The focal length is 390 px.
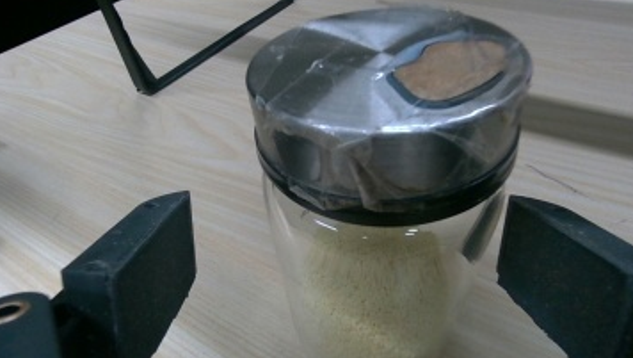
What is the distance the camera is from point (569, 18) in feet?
1.081

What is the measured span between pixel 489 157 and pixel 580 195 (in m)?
0.158

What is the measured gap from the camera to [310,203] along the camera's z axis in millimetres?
72

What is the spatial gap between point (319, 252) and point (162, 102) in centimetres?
23.3

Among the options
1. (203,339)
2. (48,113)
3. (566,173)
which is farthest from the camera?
(48,113)

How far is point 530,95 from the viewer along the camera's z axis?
0.823ft

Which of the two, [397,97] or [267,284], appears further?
[267,284]

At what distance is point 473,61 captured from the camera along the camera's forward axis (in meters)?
0.068

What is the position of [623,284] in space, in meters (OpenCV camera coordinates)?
(0.051, 0.017, 0.064)

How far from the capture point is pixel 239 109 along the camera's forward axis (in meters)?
0.261

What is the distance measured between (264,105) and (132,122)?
22.5 cm

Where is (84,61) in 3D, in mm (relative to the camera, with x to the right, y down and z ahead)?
(-202, -102, 333)

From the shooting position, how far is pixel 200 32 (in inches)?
14.04

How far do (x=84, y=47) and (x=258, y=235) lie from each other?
293mm

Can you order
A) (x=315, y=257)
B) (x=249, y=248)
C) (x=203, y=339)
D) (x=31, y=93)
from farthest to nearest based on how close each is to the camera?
(x=31, y=93) > (x=249, y=248) > (x=203, y=339) > (x=315, y=257)

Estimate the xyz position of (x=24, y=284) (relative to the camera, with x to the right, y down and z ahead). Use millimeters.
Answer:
(-133, 48, 171)

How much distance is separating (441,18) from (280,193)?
0.165 ft

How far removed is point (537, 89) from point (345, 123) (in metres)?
0.245

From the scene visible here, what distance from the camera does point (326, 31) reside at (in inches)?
3.29

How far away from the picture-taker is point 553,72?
27.0 cm

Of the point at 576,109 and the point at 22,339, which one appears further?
the point at 576,109

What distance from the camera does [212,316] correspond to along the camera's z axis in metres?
0.154

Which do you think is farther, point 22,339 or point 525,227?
point 525,227
